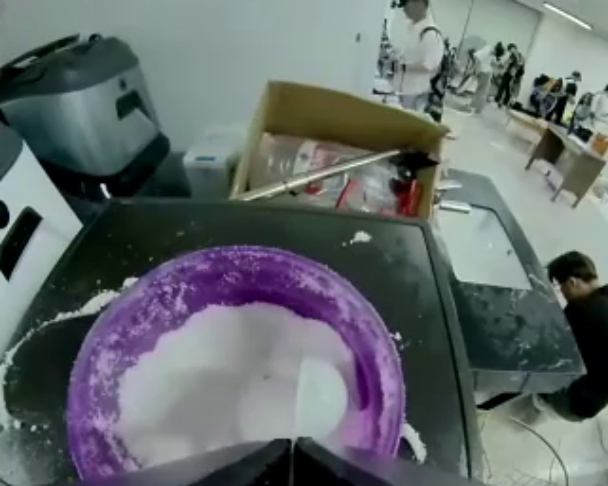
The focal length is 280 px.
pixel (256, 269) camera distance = 7.2in
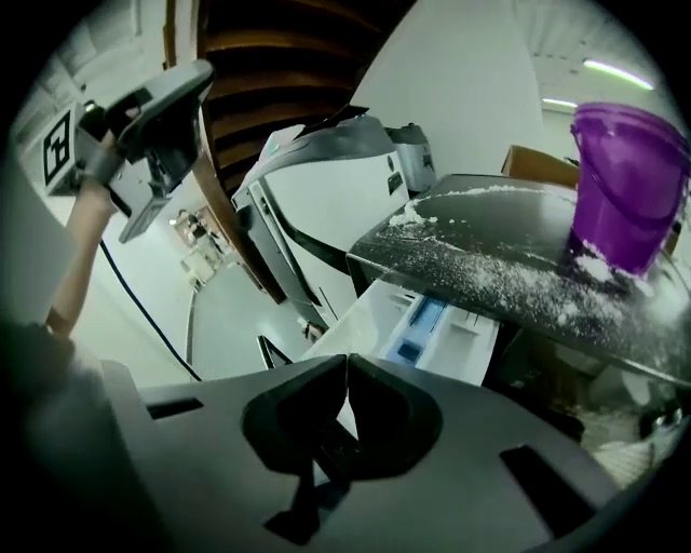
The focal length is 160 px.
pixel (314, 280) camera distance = 24.2in
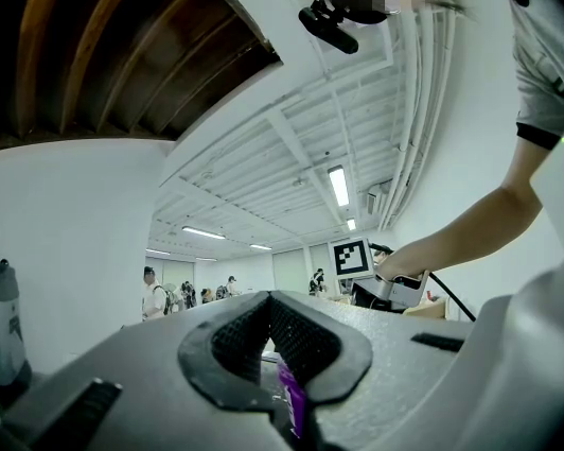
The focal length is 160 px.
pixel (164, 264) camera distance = 169.3in
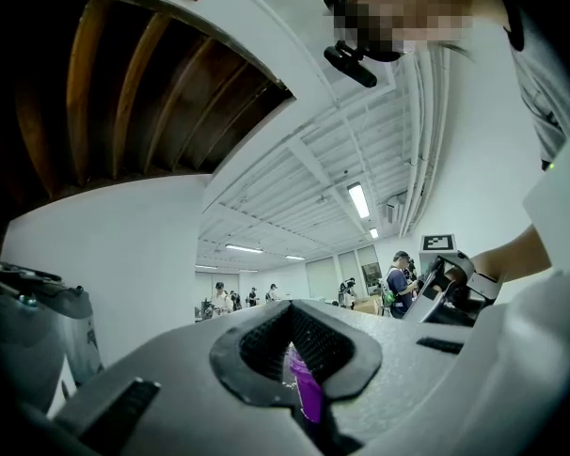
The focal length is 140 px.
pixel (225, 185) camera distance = 65.1in
